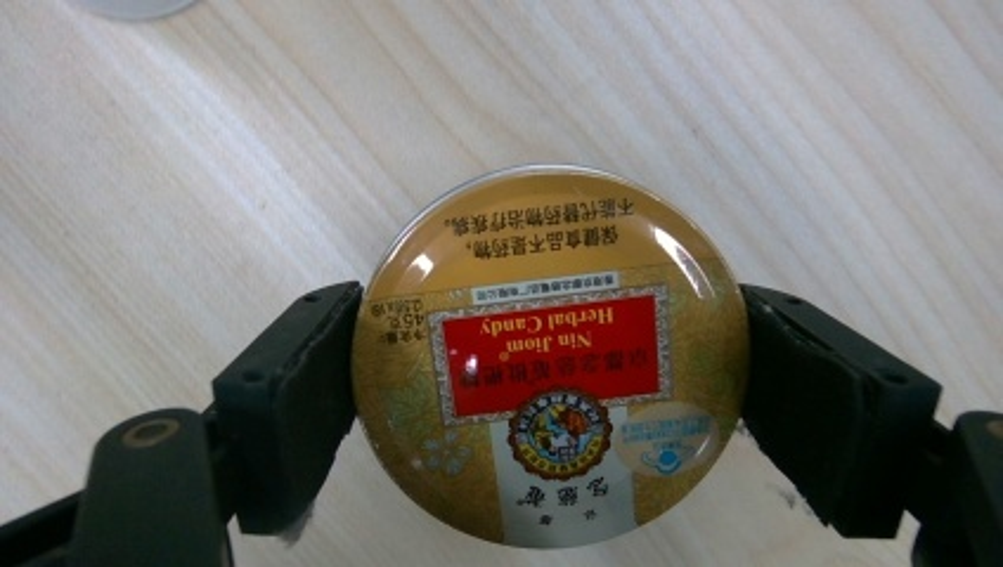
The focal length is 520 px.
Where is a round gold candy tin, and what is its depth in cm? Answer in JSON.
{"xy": [552, 350], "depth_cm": 7.7}
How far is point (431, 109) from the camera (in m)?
0.13
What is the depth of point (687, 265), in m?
0.08
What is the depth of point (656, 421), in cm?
8.0
